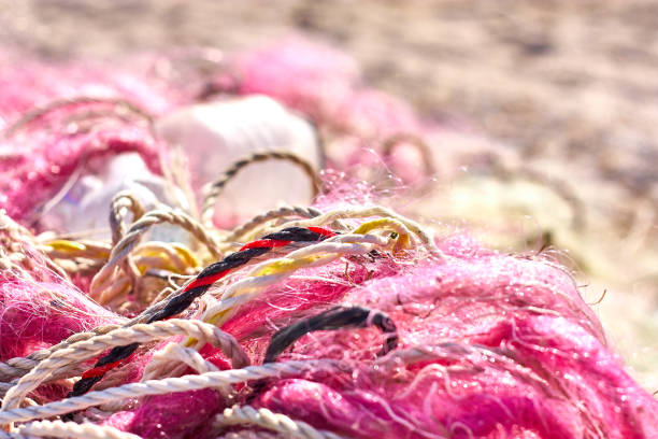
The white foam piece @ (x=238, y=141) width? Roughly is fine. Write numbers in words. Fifteen centimetres
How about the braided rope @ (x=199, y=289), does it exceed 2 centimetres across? No
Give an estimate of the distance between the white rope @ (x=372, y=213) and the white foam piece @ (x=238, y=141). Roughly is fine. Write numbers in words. Thirty-seven centimetres
